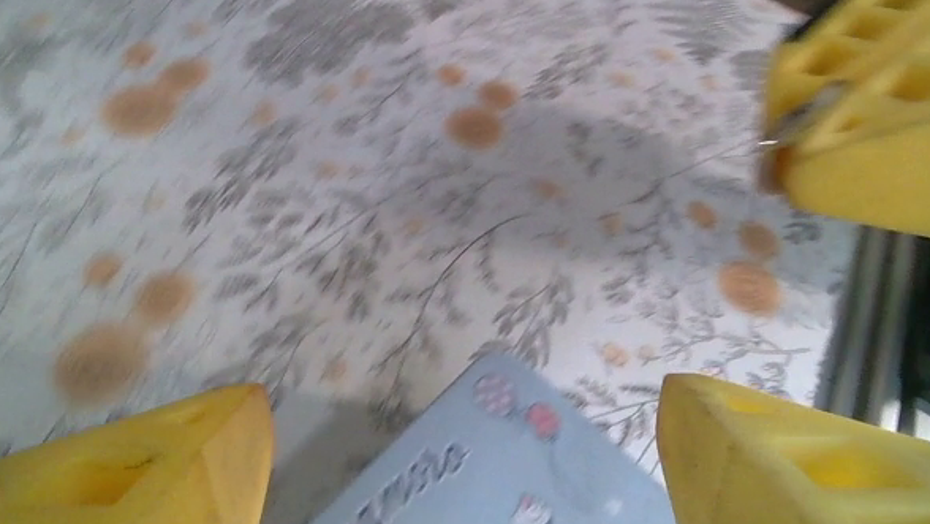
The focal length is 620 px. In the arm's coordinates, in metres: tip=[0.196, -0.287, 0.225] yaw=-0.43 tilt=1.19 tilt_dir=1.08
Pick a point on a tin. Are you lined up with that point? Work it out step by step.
Tin: pixel (495, 485)
Spot straight below the gripper: below the image
Error right in the image ≈ 0.030 m
Error up in the image ≈ 0.029 m
Image right, in the arm's axes = (cos(yaw), sin(yaw)) = (cos(-0.43), sin(-0.43)) = (0.909, -0.417)
Image up, in the arm's axes = (-sin(yaw), cos(yaw)) = (0.417, 0.909)
Move = error right × image right + error up × image up = 0.030 × (0.909, -0.417) + 0.029 × (0.417, 0.909) = (0.039, 0.014) m
New position = tip + move = (0.196, -0.287) + (0.039, 0.014) = (0.235, -0.273) m
Distance to move = √(0.039² + 0.014²) = 0.041 m
Lined up (within 0.02 m)? 0.041 ≥ 0.02, so no
